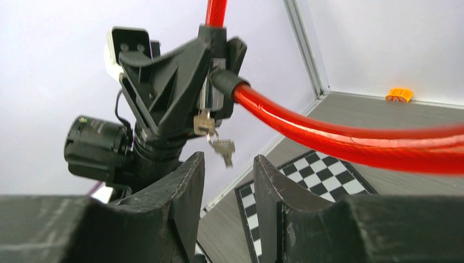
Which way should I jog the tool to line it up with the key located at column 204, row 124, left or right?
left
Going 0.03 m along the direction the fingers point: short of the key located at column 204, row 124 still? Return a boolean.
True
